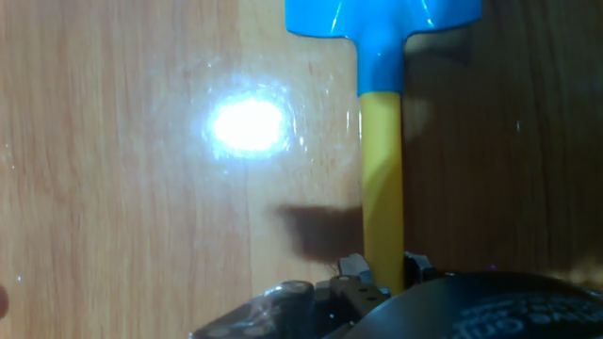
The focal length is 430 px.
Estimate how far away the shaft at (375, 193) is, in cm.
17.8
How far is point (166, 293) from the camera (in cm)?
25.8
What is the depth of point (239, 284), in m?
0.257
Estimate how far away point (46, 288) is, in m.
0.258
